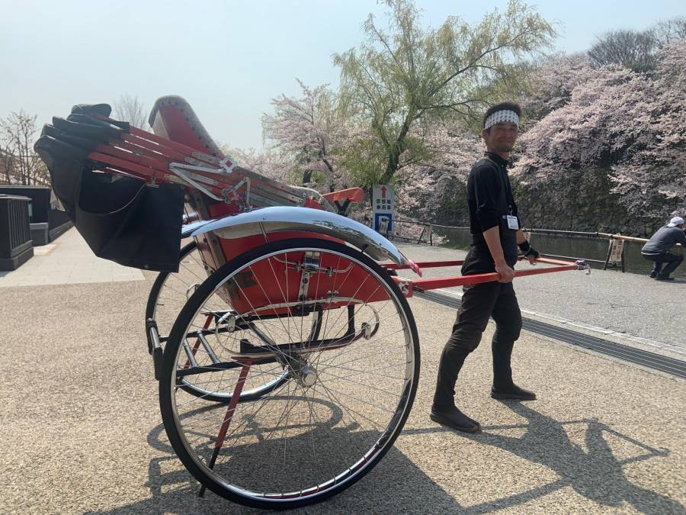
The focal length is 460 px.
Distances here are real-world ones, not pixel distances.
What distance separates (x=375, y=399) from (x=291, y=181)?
62.7 feet

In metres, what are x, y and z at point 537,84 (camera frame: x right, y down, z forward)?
(8.02, -7.13, 19.11)

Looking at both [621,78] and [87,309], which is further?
[621,78]

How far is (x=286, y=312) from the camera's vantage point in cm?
212

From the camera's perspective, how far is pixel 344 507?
185 centimetres

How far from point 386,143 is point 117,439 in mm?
16528

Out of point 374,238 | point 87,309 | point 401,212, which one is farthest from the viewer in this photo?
point 401,212

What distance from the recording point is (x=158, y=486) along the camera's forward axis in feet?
6.46

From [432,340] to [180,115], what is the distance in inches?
124

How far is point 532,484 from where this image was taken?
6.69 ft

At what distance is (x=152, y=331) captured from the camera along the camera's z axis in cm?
229

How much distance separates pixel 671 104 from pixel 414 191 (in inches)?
453

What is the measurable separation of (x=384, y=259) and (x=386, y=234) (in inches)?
412

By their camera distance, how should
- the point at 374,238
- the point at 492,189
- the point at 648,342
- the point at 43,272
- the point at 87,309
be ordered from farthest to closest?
the point at 43,272, the point at 87,309, the point at 648,342, the point at 492,189, the point at 374,238

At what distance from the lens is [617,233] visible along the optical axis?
2244 cm

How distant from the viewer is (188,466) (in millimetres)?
1641

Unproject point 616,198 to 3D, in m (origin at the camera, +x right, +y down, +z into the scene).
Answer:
(13.67, -2.94, 23.20)

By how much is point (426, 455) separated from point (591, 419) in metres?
1.13

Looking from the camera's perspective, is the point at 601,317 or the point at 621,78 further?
the point at 621,78

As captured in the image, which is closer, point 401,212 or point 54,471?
point 54,471

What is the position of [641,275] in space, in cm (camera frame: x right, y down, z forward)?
(601, 37, 934)

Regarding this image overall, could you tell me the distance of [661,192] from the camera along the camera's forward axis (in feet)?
61.7

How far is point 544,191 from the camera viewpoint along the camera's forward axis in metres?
26.9
